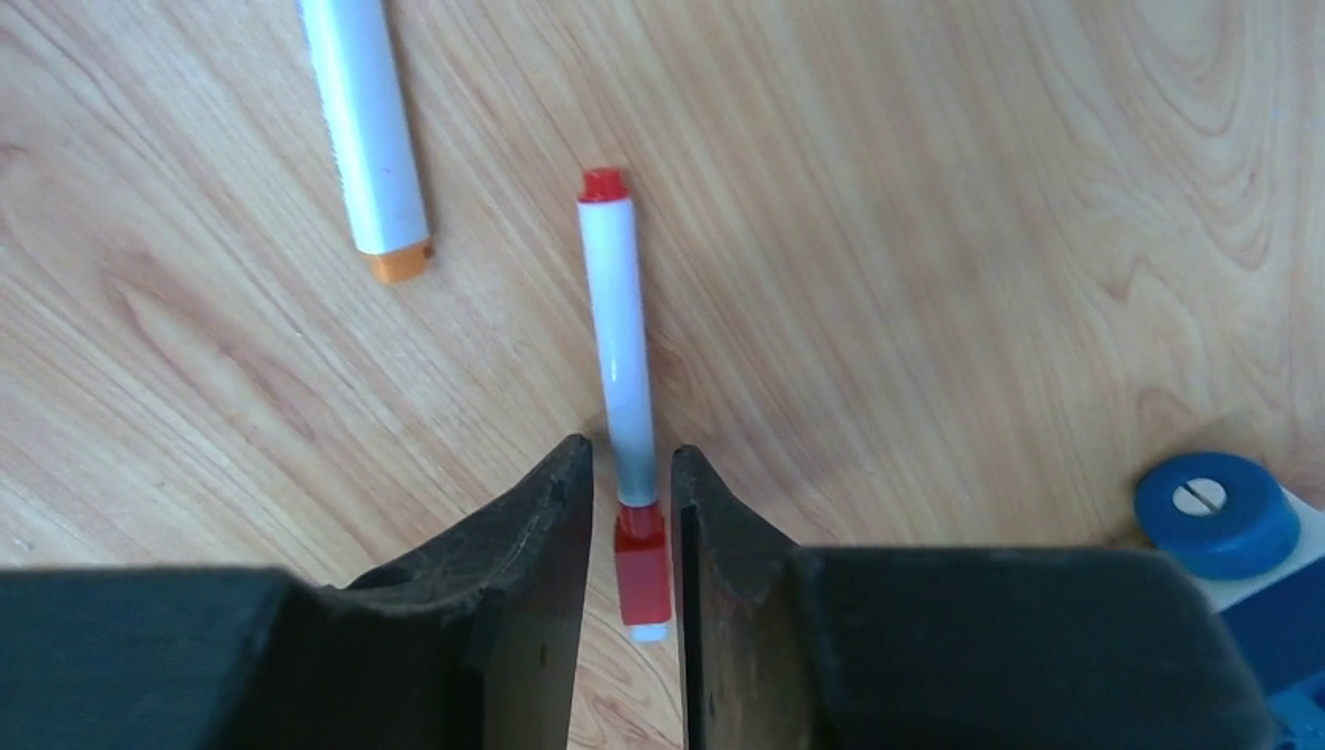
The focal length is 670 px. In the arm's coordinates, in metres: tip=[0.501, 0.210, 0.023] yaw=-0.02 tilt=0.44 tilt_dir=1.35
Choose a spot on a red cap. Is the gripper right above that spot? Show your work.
Red cap: pixel (641, 532)
Where the gripper would land: (629, 452)
Gap right in the image ≈ 0.002 m
Gap up in the image ≈ -0.018 m
Image right, in the arm's axes = (cos(yaw), sin(yaw)) = (cos(-0.02), sin(-0.02)) = (1.000, -0.020)
Image up, in the arm's axes = (-sin(yaw), cos(yaw)) = (0.020, 1.000)
Move = gap right × image right + gap up × image up = 0.002 × (1.000, -0.020) + (-0.018) × (0.020, 1.000) = (0.002, -0.018) m
Target = tip + move = (0.501, 0.210) + (0.002, -0.018) = (0.503, 0.192) m
Distance to move = √(0.002² + (-0.018)²) = 0.018 m
Lined up (within 0.02 m)? 0.018 < 0.02, so yes
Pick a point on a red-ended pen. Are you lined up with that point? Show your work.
Red-ended pen: pixel (605, 202)
Where the gripper would land: (629, 452)
Gap right in the image ≈ -0.002 m
Gap up in the image ≈ 0.056 m
Image right, in the arm's axes = (cos(yaw), sin(yaw)) = (cos(-0.02), sin(-0.02)) = (1.000, -0.020)
Image up, in the arm's axes = (-sin(yaw), cos(yaw)) = (0.020, 1.000)
Move = gap right × image right + gap up × image up = -0.002 × (1.000, -0.020) + 0.056 × (0.020, 1.000) = (-0.001, 0.056) m
Target = tip + move = (0.501, 0.210) + (-0.001, 0.056) = (0.500, 0.266) m
Distance to move = √((-0.001)² + 0.056²) = 0.056 m
Lined up (within 0.02 m)? 0.056 ≥ 0.02, so no
